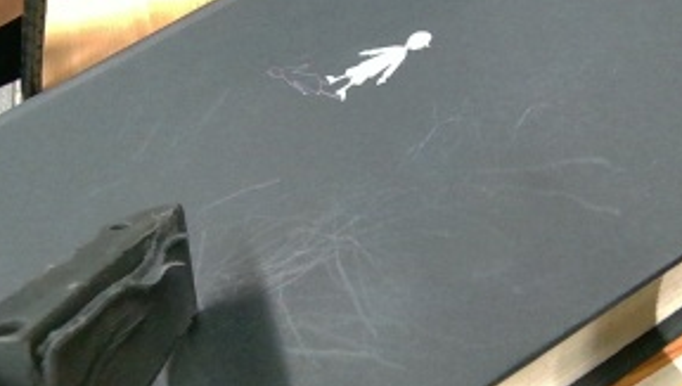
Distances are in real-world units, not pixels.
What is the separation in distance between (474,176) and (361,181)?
0.086ft

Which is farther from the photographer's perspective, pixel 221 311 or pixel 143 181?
pixel 143 181

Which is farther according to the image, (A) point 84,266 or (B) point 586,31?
(B) point 586,31

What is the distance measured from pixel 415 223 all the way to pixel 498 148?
0.087 ft

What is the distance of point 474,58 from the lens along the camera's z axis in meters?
0.14

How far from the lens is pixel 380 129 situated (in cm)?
13.0

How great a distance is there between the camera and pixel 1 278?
13.6 cm

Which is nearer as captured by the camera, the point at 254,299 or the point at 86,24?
the point at 254,299

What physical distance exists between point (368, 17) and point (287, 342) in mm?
114

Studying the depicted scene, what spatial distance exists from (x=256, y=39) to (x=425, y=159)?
0.09 m

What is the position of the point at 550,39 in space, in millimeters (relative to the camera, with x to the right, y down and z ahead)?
(57, -42, 133)

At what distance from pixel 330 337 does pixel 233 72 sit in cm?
10.9

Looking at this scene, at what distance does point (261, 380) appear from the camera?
92mm

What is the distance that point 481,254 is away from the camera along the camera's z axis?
0.303ft

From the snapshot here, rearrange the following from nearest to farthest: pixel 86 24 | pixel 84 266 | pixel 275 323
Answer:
pixel 84 266, pixel 275 323, pixel 86 24

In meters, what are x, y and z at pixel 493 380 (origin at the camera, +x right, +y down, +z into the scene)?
(0.024, 0.030, 0.080)

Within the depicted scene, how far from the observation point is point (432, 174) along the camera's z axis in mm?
111

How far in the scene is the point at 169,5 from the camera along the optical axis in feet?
1.25

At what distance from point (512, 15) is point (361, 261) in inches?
3.70

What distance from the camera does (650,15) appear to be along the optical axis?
126 mm

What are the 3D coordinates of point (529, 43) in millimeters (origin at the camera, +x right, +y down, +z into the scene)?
(52, -41, 135)

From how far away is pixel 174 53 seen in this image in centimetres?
18.9

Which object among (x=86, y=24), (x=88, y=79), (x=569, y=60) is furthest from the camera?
(x=86, y=24)
